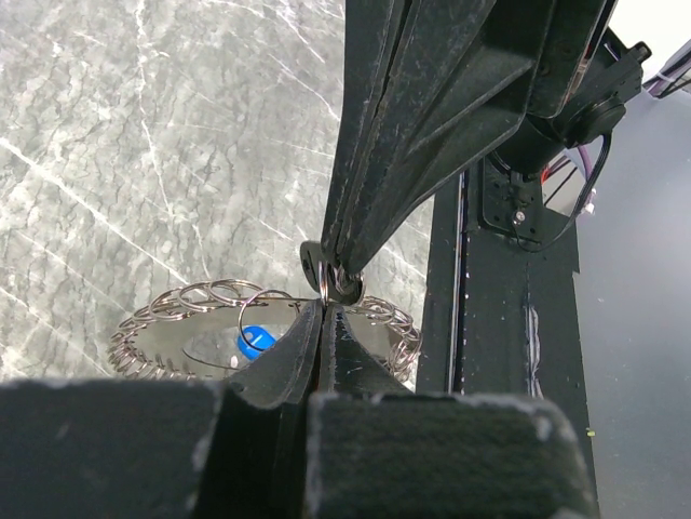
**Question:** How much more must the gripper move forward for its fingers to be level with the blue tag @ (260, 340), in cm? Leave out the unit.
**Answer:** 6.5

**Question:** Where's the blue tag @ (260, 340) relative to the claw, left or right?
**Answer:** left

